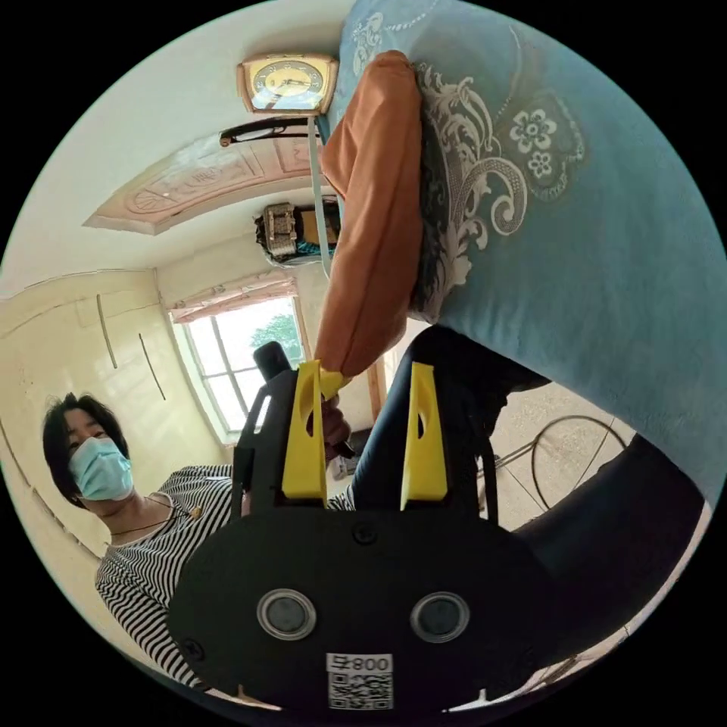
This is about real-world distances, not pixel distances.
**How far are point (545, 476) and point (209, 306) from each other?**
about 4.49 metres

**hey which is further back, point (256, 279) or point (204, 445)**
point (204, 445)

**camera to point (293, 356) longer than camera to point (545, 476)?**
yep

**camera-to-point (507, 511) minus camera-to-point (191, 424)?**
about -2.37 metres

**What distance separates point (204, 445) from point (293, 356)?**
about 2.80 metres

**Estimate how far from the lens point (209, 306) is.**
about 2.98 metres

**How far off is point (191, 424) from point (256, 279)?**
about 3.07 metres

